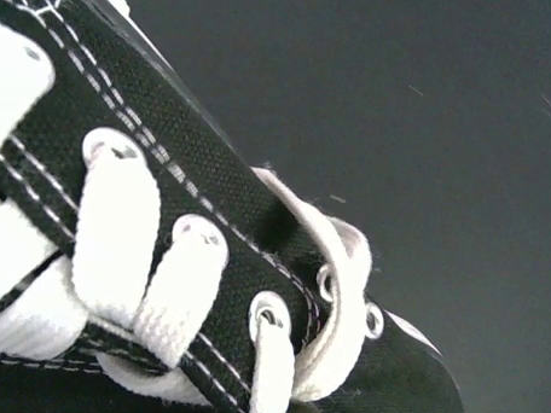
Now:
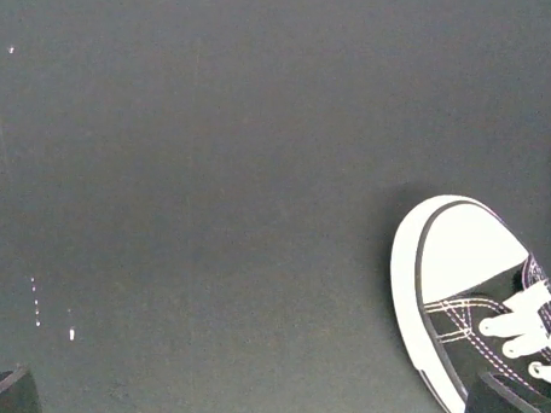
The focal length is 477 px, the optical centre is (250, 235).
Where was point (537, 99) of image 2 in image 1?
[308, 31]
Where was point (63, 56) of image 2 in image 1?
out of view
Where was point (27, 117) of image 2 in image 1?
out of view
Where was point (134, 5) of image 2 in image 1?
out of view
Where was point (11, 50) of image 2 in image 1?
out of view
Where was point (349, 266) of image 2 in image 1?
hidden
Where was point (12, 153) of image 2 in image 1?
out of view
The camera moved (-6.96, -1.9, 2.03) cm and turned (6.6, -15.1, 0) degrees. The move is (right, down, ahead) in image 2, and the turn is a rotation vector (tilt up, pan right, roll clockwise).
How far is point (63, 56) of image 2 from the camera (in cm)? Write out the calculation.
Match in image 1: out of view, so can't triangulate
Depth by eye ~ 33.1 cm
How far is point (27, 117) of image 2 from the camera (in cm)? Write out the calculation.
Match in image 1: out of view, so can't triangulate
Depth by eye ~ 31.3 cm
